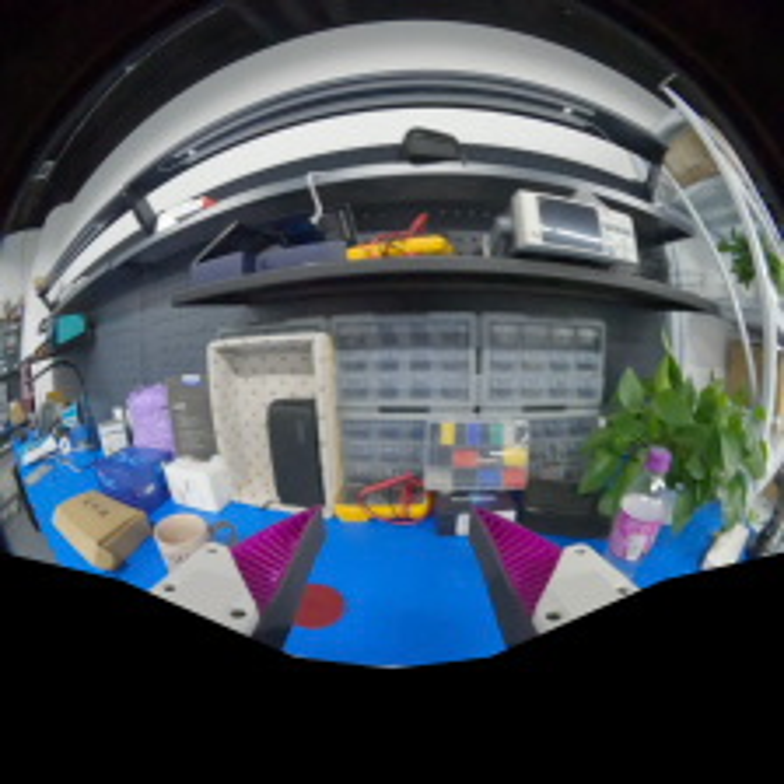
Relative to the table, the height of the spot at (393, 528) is 0.0 in.
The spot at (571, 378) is 10.1 in above the table.
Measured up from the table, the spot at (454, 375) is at 10.3 in.
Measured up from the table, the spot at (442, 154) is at 26.9 in.
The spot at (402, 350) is 12.1 in above the table.
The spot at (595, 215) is 20.9 in above the table.
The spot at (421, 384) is 9.6 in above the table.
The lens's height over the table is 13.5 in.
